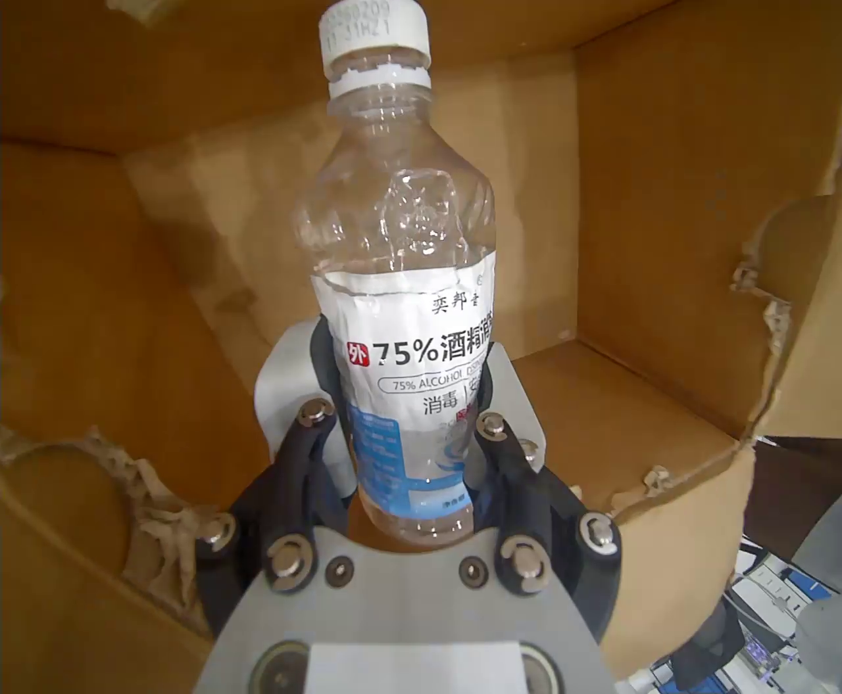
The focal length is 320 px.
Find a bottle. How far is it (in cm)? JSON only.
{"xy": [395, 231], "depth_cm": 8.1}
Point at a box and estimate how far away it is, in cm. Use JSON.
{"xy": [691, 196], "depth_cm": 16.2}
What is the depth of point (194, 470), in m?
0.15
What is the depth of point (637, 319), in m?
0.23
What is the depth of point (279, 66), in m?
0.12
